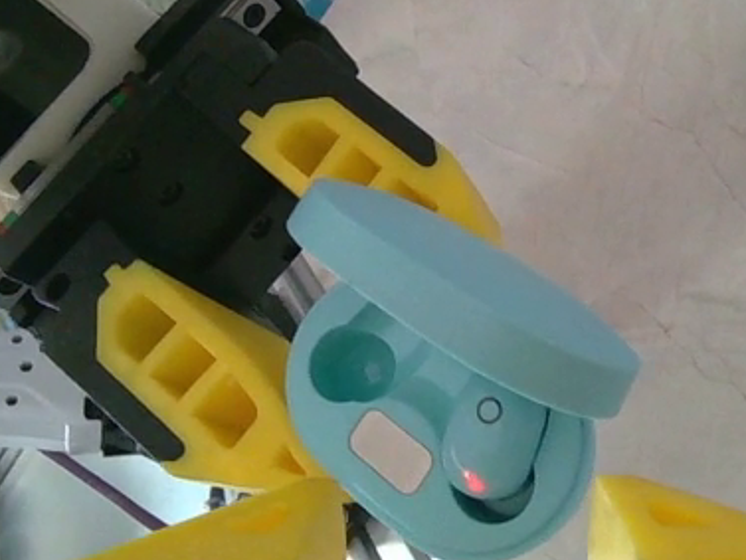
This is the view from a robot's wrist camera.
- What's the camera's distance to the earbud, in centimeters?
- Around 12.1 cm.
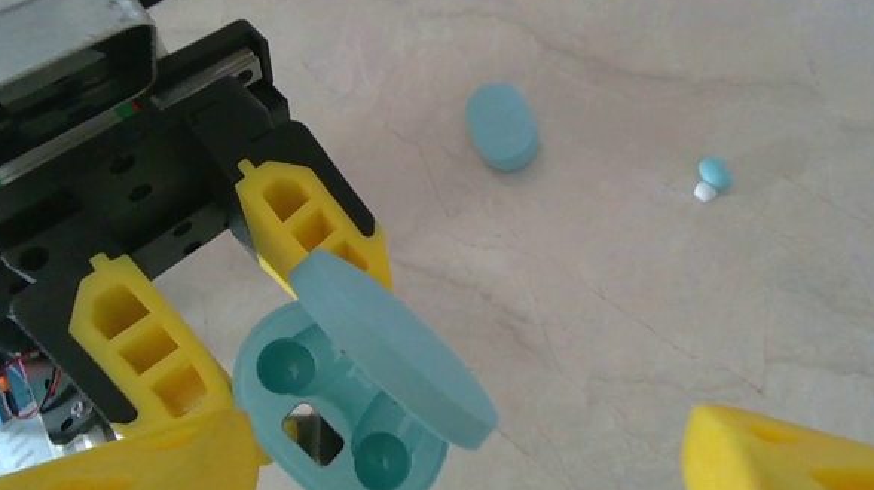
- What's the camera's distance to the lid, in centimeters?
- Around 12.0 cm.
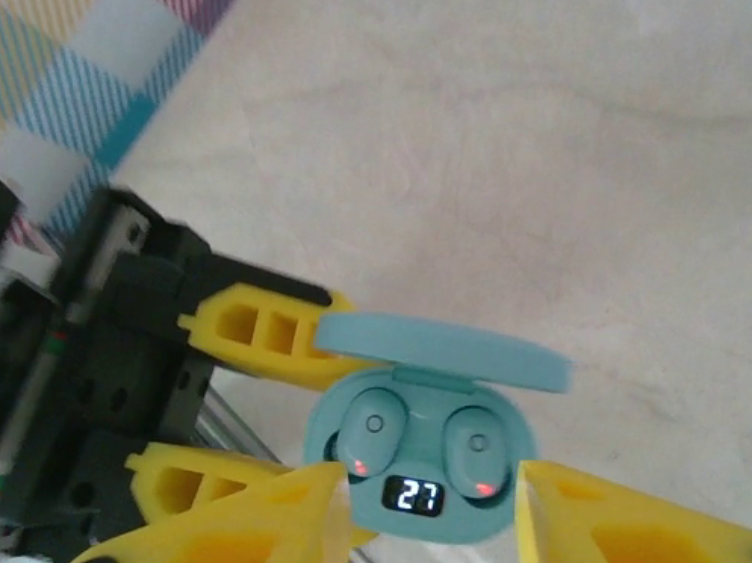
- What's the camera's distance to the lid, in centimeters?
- Around 12.0 cm.
